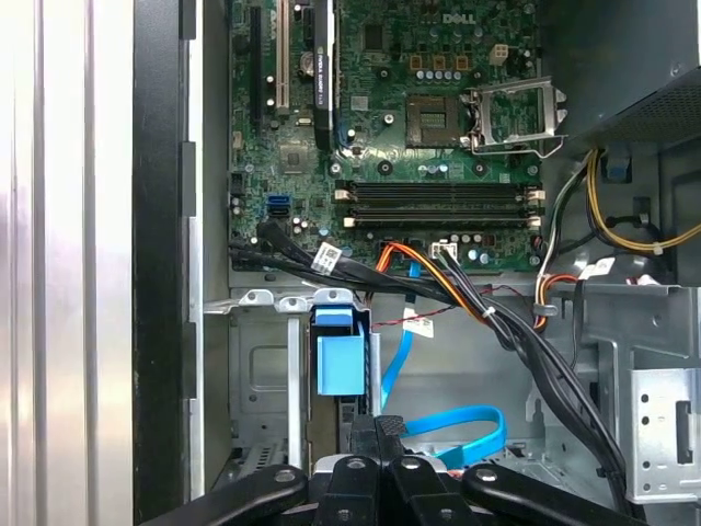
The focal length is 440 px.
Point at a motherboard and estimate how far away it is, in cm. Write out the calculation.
Location: (364, 126)
Endpoints: (230, 136), (539, 136)
Size in pixels = 539 − 230 = 309 px
Actual size ≈ 23.4 cm
Distance from the camera = focal length × actual size / size in pixels = 440 × 23.4 / 309 = 33.3 cm
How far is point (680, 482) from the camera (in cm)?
19.6
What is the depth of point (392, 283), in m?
0.28
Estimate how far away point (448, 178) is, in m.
0.34
